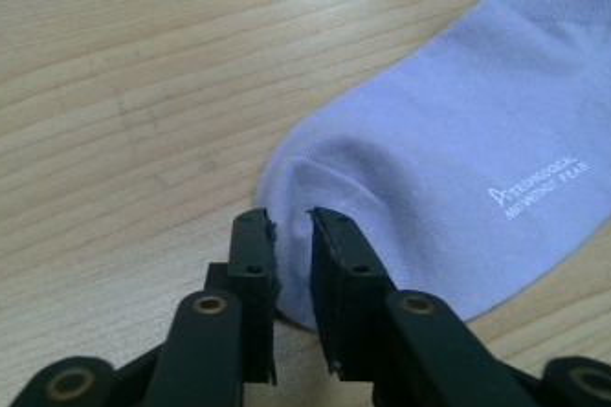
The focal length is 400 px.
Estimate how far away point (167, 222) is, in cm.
11.9
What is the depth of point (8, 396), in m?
0.099
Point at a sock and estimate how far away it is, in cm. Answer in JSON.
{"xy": [472, 153], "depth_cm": 11.2}
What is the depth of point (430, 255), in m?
0.099
